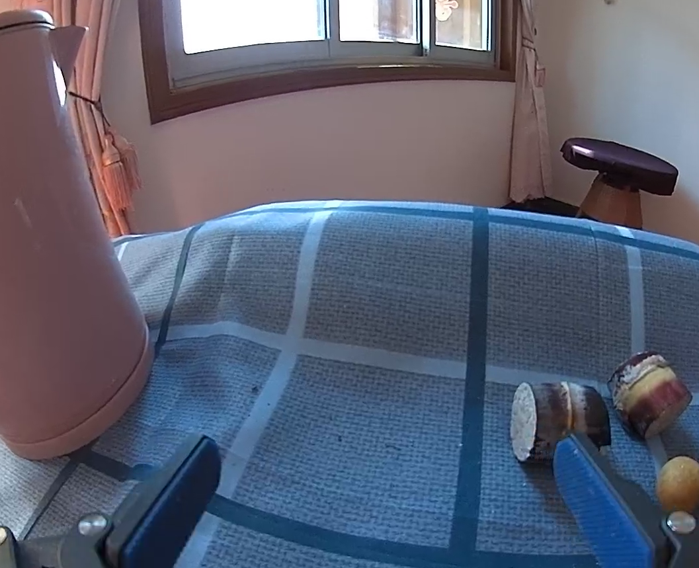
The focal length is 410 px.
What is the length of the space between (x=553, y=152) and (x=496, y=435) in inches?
95.34

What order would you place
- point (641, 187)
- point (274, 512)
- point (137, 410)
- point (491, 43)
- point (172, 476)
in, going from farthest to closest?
1. point (491, 43)
2. point (641, 187)
3. point (137, 410)
4. point (274, 512)
5. point (172, 476)

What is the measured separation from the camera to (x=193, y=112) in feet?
2.881

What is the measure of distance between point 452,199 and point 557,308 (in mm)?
1697

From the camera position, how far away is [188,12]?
2.712 ft

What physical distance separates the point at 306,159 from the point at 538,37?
1.775 m

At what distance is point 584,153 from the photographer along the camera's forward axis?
5.010ft

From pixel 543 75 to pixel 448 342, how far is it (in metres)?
2.257

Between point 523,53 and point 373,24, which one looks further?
point 523,53

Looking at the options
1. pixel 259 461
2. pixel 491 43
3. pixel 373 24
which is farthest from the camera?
pixel 491 43

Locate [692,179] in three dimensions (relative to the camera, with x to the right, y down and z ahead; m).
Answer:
(1.865, -0.645, 1.587)

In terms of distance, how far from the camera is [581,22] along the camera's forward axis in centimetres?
166.2

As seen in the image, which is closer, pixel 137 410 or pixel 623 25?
pixel 137 410

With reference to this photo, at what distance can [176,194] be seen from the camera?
933 mm

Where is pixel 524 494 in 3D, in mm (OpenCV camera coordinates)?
(75, 90, 146)

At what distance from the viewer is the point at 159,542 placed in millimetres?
69

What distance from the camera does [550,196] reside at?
88.06 inches

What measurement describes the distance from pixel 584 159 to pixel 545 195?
0.679m

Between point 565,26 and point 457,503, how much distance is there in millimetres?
2541

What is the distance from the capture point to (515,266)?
0.747ft

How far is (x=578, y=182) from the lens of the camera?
2.088 m

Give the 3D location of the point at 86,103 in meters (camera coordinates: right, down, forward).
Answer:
(-0.517, -0.362, 0.610)
